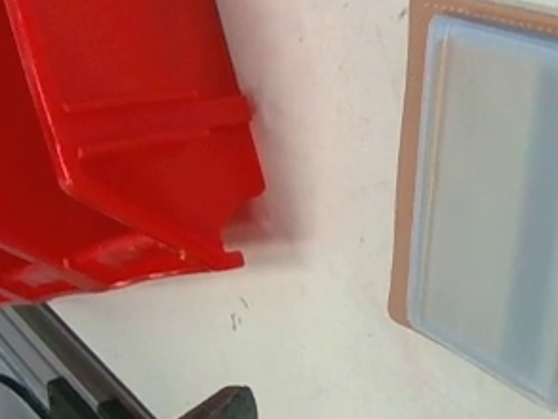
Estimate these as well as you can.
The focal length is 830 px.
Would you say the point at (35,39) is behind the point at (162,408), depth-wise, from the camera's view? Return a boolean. false
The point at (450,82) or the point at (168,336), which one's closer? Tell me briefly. The point at (450,82) is closest.
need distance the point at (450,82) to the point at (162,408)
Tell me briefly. Around 306 mm.
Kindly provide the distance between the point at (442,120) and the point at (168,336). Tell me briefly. About 248 mm.
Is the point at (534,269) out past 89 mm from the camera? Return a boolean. true
